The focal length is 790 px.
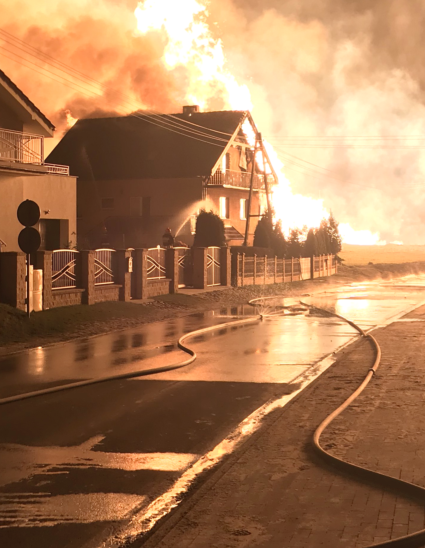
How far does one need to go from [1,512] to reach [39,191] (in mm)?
25303

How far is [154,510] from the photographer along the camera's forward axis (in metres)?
6.51

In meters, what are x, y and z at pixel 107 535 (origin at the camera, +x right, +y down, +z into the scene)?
(-0.77, 1.93, 5.98)

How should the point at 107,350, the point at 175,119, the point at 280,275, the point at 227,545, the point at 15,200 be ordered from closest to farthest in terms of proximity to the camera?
the point at 227,545, the point at 107,350, the point at 15,200, the point at 280,275, the point at 175,119

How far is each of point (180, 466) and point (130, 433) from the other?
4.75 feet

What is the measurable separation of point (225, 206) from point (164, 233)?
8.79 meters

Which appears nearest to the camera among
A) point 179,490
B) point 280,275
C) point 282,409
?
point 179,490

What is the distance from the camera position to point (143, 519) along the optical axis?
20.7 feet

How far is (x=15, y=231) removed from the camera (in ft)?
96.2

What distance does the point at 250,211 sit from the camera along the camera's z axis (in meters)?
45.8

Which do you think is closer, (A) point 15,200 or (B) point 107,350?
(B) point 107,350

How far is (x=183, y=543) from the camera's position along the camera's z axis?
5.64m

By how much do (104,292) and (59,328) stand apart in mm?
4995

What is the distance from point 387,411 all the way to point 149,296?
700 inches

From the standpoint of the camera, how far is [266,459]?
7770 millimetres

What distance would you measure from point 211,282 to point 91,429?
23.6 m

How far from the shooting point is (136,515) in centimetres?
639

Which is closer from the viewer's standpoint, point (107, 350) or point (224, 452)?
point (224, 452)

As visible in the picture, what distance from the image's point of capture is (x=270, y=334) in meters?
18.6

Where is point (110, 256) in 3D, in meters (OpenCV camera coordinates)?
(-3.25, -0.57, 25.50)

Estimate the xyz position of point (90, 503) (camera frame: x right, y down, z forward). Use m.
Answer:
(-1.01, 1.90, 6.71)

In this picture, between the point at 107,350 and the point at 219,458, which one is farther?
the point at 107,350

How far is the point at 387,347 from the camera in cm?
1565
